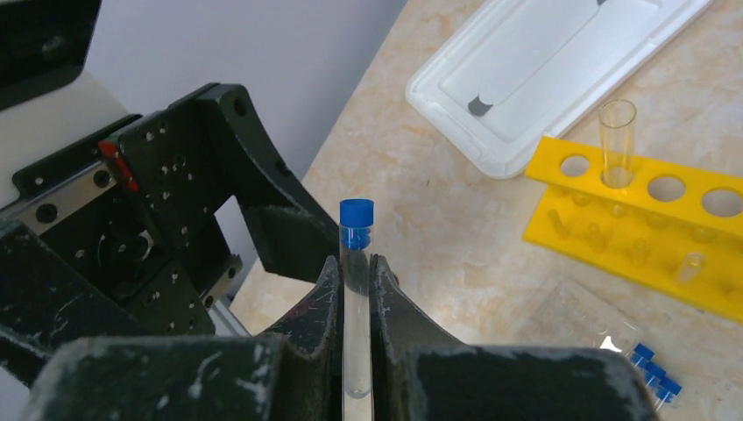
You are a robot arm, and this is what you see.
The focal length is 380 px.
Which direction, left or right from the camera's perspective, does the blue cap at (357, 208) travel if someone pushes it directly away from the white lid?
left
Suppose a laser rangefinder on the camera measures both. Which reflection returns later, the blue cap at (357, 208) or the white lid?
the white lid
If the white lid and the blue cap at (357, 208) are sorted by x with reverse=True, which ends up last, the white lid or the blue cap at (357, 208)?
the blue cap
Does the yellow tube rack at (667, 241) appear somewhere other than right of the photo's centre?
no
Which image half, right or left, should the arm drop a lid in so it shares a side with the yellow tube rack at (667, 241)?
right
